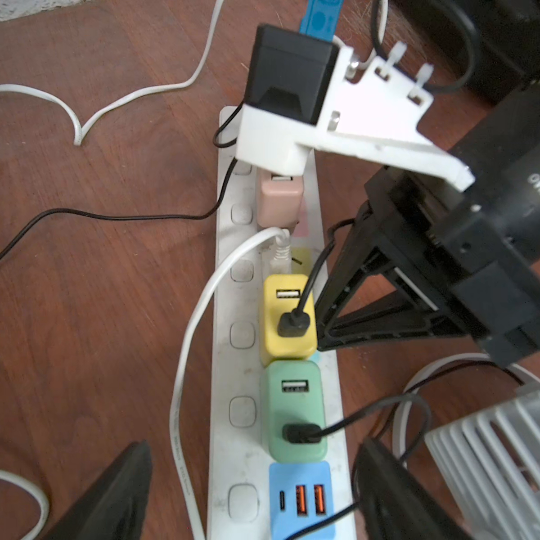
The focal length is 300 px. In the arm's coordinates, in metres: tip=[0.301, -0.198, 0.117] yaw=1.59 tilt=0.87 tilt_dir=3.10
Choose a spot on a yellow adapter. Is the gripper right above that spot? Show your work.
Yellow adapter: pixel (278, 348)
Going straight down, the gripper lands at: (247, 429)
Offset right in the picture ≈ 0.013 m
Offset up in the picture ≈ 0.034 m
Picture right, in the arm's axes = (cos(yaw), sin(yaw)) = (cos(1.59), sin(1.59)) = (-0.019, 1.000)
Picture up, in the arm's axes = (-sin(yaw), cos(yaw)) = (-1.000, -0.019)
Move = offset right × picture right + offset up × picture up = 0.013 × (-0.019, 1.000) + 0.034 × (-1.000, -0.019) = (-0.034, 0.012) m
Goal = tip + move = (0.301, -0.198) + (-0.034, 0.012) = (0.267, -0.186) m
Length of the move = √((-0.034)² + 0.012²) = 0.036 m
Lined up (within 0.02 m)? 0.036 ≥ 0.02, so no
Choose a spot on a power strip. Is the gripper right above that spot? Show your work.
Power strip: pixel (241, 336)
Going straight down, the gripper lands at: (247, 429)
Offset right in the picture ≈ -0.004 m
Offset up in the picture ≈ 0.048 m
Picture right, in the arm's axes = (cos(yaw), sin(yaw)) = (cos(1.59), sin(1.59)) = (-0.019, 1.000)
Picture up, in the arm's axes = (-sin(yaw), cos(yaw)) = (-1.000, -0.019)
Move = offset right × picture right + offset up × picture up = -0.004 × (-0.019, 1.000) + 0.048 × (-1.000, -0.019) = (-0.048, -0.005) m
Goal = tip + move = (0.301, -0.198) + (-0.048, -0.005) = (0.253, -0.203) m
Length of the move = √((-0.048)² + (-0.005)²) = 0.048 m
Lined up (within 0.02 m)? 0.048 ≥ 0.02, so no
